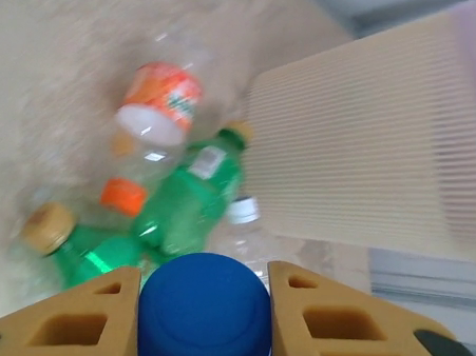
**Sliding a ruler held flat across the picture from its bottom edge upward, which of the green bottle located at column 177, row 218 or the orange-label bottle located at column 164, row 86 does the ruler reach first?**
the green bottle

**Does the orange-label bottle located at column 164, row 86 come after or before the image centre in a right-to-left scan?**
after

